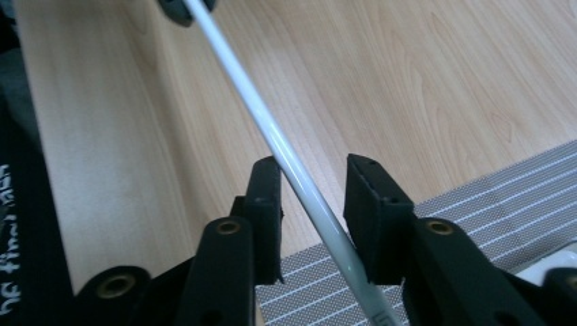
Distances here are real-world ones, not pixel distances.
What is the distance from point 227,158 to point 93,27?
0.179m

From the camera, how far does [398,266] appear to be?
7.8 centimetres

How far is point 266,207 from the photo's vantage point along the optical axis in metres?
0.074

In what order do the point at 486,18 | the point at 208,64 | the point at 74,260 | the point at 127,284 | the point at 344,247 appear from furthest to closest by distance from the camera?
the point at 486,18, the point at 208,64, the point at 74,260, the point at 344,247, the point at 127,284

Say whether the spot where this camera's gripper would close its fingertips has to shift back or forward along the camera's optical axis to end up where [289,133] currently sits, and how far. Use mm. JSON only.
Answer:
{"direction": "forward", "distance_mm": 144}

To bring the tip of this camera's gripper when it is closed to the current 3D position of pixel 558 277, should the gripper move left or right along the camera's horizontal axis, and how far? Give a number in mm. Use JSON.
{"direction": "right", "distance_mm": 42}

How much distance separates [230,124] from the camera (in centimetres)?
25.4

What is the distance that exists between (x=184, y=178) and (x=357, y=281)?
0.186 m

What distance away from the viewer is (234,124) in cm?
25.4

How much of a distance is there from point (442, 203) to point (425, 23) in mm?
191

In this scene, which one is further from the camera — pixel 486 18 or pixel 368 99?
pixel 486 18

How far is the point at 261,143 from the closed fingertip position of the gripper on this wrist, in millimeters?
144

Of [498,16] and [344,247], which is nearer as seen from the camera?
[344,247]

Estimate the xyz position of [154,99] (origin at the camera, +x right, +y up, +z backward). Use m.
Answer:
(-0.115, 0.054, -0.254)

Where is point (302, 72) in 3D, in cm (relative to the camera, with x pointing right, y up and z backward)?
(1.4, 8.4, -27.6)

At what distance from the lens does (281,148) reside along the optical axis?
9.8 centimetres

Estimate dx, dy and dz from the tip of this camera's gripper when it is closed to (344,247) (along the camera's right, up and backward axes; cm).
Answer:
(0.8, -1.8, 2.6)

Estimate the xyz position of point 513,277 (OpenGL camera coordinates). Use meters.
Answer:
(0.047, -0.024, -0.061)

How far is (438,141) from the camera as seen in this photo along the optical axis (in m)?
0.269

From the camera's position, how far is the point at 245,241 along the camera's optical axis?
65 mm

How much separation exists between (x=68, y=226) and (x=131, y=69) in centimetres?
13.8

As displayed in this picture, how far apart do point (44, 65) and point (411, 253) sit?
12.59 inches

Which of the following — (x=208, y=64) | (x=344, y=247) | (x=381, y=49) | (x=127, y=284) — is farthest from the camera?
(x=381, y=49)

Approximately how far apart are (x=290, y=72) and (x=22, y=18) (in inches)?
9.69

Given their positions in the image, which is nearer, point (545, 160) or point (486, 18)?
point (545, 160)

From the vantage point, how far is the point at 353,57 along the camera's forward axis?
28.7cm

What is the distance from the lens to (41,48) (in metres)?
0.259
